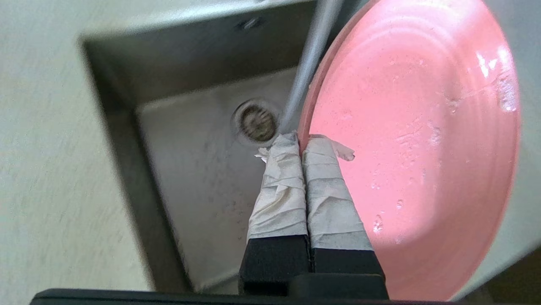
1. Please verify whether the lens is less than 47 cm from pixel (80, 164). (yes/no)
yes
2. What depth would a depth sensor at the camera report for pixel (264, 81)?
65.6 cm
3. In this image, which is closer: pixel (223, 150) or pixel (386, 212)?
pixel (386, 212)
4. Figure out whether pixel (501, 102) or pixel (273, 223) is nearer the camera.
pixel (273, 223)
5. Is pixel (196, 242) less than 30 cm away from where the picture was taken? (yes/no)
no
6. What's the straight distance from pixel (501, 102) over to pixel (196, 242)?
48.6 cm
